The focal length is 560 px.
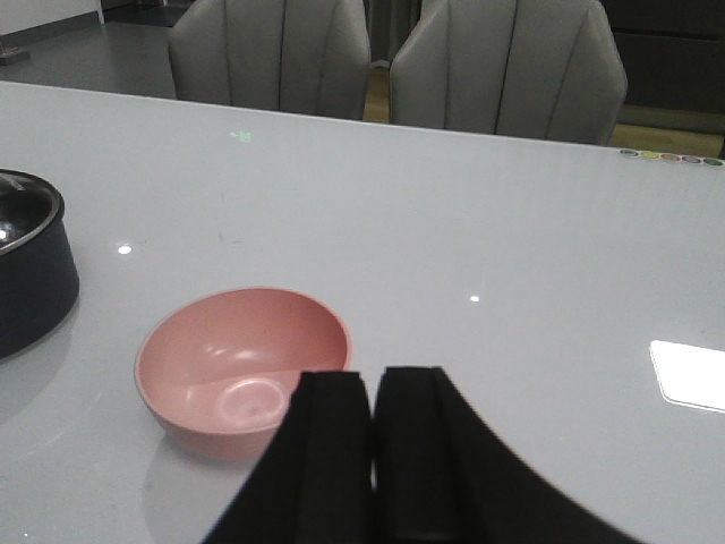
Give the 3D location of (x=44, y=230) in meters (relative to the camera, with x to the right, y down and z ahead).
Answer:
(-0.224, -0.020, 0.402)

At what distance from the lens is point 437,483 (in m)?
0.09

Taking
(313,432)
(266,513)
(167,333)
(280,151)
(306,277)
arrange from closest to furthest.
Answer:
(266,513) < (313,432) < (167,333) < (306,277) < (280,151)

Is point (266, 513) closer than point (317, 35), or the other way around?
point (266, 513)

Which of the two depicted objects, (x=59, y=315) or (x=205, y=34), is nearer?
(x=59, y=315)

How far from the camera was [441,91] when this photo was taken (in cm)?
120.5

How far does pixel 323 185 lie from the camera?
687mm

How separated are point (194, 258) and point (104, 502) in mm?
259

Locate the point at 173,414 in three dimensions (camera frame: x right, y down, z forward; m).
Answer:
(-0.117, 0.098, 0.354)

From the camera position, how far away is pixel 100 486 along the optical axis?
13.15 inches

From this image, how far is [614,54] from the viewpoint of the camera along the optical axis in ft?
3.52

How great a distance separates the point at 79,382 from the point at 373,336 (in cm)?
22.0

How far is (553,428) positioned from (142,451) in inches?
10.69

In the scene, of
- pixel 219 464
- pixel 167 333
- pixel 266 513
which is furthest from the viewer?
pixel 167 333

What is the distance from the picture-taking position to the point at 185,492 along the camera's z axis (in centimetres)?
33.3

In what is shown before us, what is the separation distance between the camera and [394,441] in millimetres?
93

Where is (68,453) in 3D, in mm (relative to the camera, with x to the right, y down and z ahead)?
(-182, 122, 352)

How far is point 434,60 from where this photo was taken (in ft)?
3.86

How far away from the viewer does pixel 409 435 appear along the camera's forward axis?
95 millimetres

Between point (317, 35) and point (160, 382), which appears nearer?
point (160, 382)

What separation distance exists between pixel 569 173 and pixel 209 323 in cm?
53.9

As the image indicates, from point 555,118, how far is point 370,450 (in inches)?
47.15
